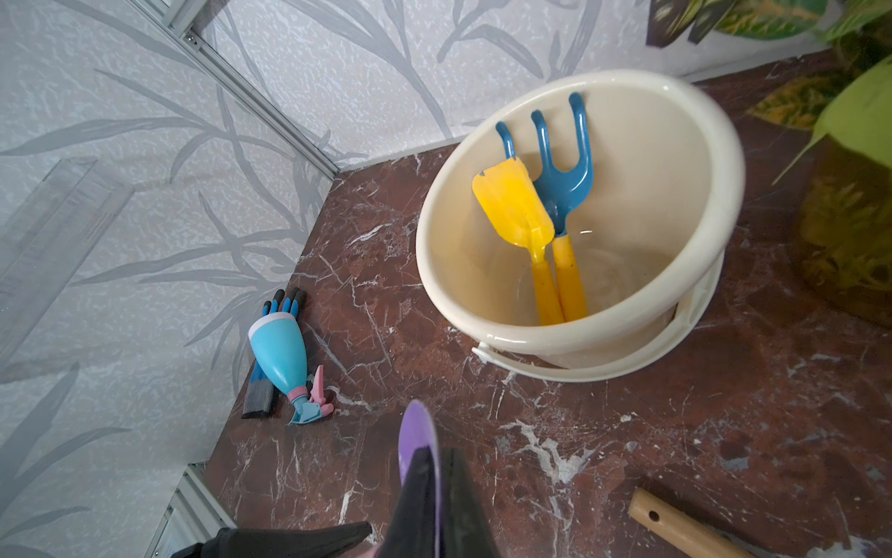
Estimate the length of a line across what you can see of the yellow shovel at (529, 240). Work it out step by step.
Actual size ~ 13.6 cm
Opposite edges: (493, 167), (558, 297)
Size in the image = sqrt((558 - 493)**2 + (297 - 167)**2) = 145 px
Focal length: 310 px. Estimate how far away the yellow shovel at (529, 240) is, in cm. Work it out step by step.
Depth = focal length * actual size / size in the image = 310 * 13.6 / 145 = 29.1 cm
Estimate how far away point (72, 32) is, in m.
0.51
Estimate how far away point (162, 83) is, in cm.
59.8
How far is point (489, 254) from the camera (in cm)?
35.6
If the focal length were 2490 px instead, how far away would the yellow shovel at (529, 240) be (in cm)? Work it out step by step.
Depth = focal length * actual size / size in the image = 2490 * 13.6 / 145 = 233.5 cm
